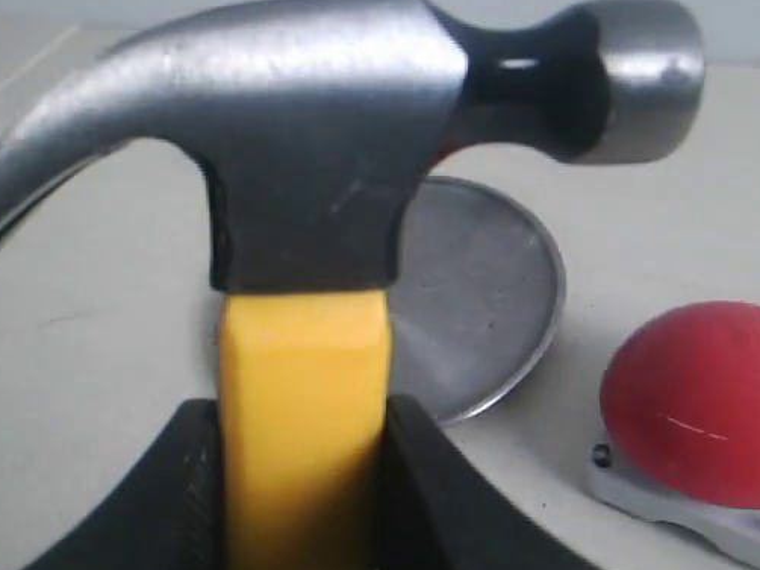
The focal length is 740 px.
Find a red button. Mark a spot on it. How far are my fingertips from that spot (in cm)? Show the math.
Where the fingertips would meet: at (299, 453), depth ≈ 12.0 cm
Red button: at (700, 397), depth ≈ 27.9 cm
Forward = object depth - fingertip depth = 27.9 - 12.0 = 15.9 cm
Right of the fingertips ≈ 15.0 cm
Down from the fingertips ≈ 2.3 cm
Straight-line distance = sqrt(forward^2 + right^2 + down^2) = sqrt(15.9^2 + 15.0^2 + 2.3^2) = 22.0 cm
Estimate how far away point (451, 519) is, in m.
0.08
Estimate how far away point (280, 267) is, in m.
0.10
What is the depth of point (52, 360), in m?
0.49
